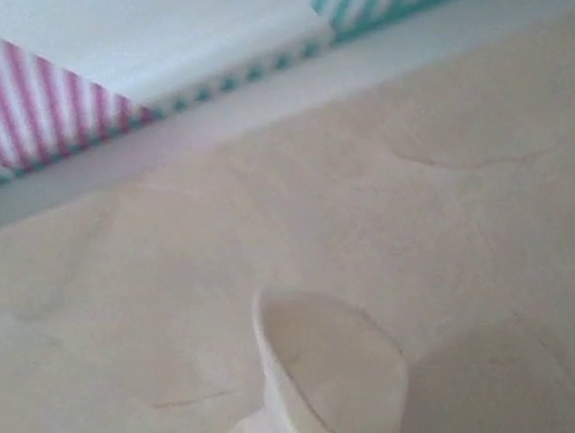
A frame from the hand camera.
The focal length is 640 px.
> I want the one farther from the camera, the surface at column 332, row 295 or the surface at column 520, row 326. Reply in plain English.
Comparing the surface at column 332, row 295 with the surface at column 520, row 326, the object at greater depth is the surface at column 332, row 295.
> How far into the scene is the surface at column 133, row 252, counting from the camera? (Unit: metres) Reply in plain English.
In this image, the depth of the surface at column 133, row 252 is roughly 0.251 m.
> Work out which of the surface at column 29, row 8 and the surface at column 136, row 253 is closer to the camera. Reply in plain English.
Weighing the surface at column 29, row 8 against the surface at column 136, row 253 for camera distance, the nearer is the surface at column 29, row 8.
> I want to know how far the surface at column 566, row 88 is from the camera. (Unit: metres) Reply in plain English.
The estimated depth of the surface at column 566, row 88 from the camera is 0.178 m.
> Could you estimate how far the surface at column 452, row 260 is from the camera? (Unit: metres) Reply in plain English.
The distance between the lens and the surface at column 452, row 260 is 0.186 m.
